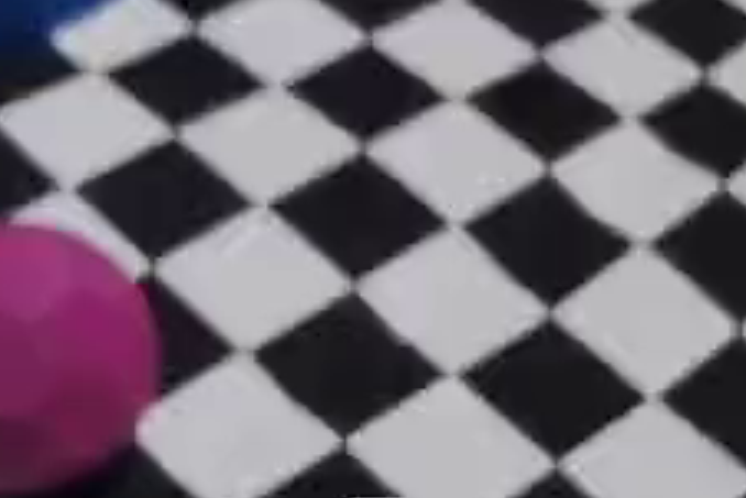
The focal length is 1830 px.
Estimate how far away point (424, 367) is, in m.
0.24
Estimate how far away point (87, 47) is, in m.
0.29
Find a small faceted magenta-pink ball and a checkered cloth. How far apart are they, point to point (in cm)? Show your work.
Small faceted magenta-pink ball: at (24, 341), depth ≈ 20.8 cm
Checkered cloth: at (589, 143), depth ≈ 27.8 cm
Gap across the image ≈ 8.6 cm
Depth gap = 27.8 − 20.8 = 7.0 cm
Total distance = √(gap across the image² + depth gap²) = √(8.6² + 7.0²) = 11.1 cm
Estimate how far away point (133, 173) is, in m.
0.27
